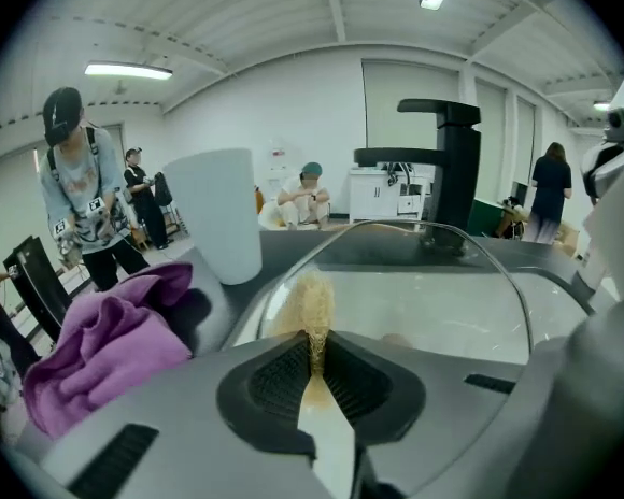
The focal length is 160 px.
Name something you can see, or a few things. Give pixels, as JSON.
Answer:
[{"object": "lid", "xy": [431, 295]}, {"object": "scrubber", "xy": [312, 309]}]

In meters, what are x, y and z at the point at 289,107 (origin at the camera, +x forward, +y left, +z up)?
(2.017, 0.343, 2.191)

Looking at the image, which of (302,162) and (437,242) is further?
(302,162)

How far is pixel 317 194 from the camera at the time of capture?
5.917 feet

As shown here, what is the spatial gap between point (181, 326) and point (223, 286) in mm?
60

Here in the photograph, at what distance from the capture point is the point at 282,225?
6.670ft

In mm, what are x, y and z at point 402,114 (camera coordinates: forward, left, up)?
(1840, -1361, 2047)

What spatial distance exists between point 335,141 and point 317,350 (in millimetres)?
2712

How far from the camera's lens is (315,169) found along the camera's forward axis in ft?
5.364

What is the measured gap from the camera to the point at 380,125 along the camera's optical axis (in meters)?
2.000

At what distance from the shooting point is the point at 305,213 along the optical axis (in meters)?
1.861

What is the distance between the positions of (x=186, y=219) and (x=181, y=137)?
4205 millimetres

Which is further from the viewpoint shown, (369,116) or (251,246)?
(369,116)

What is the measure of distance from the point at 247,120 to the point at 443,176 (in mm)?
3161

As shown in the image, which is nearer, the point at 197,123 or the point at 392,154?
the point at 392,154

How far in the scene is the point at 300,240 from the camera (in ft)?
0.812

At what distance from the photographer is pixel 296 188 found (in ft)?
5.776

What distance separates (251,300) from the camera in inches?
5.82
